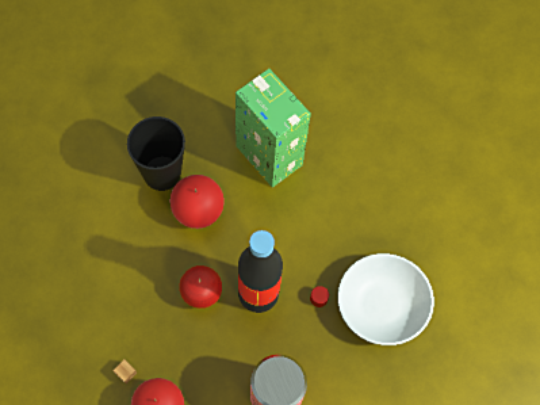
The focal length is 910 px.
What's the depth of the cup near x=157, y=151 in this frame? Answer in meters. 1.40
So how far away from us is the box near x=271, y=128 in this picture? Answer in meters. 1.25
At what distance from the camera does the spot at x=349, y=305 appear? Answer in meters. 1.33
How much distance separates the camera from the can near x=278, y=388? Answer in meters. 1.18
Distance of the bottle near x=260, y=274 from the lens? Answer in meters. 1.18
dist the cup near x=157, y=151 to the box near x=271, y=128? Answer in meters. 0.23
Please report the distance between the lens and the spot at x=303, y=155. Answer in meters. 1.38
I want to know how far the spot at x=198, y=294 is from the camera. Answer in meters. 1.28
